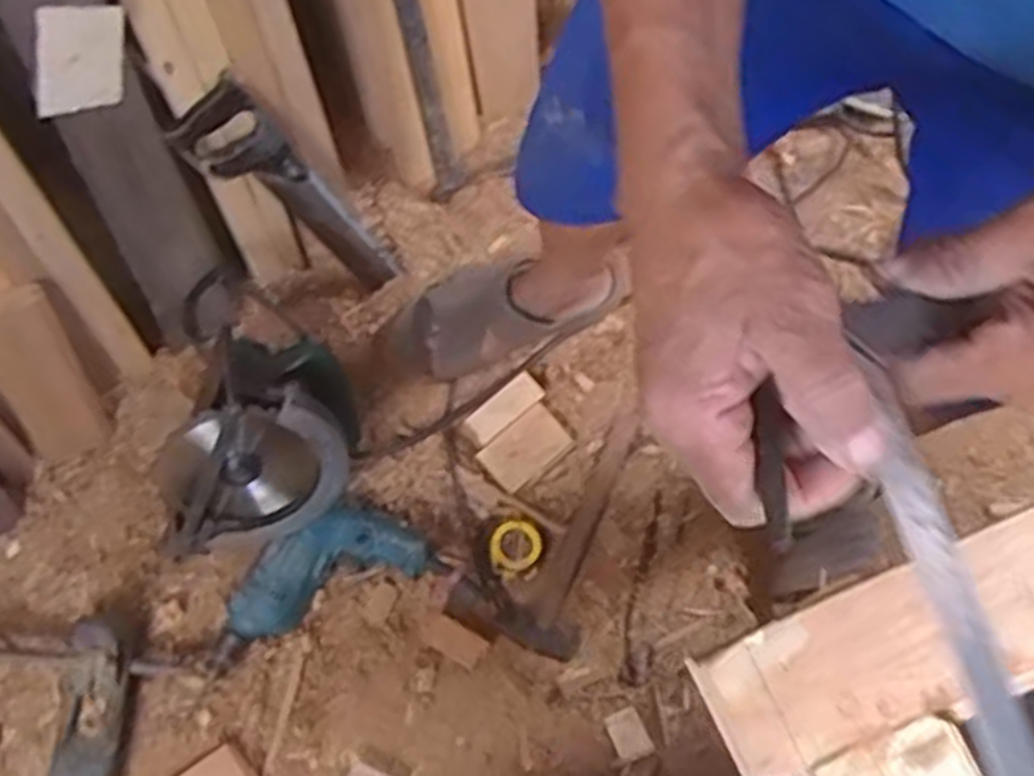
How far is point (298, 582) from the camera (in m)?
1.05
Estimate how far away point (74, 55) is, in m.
0.89
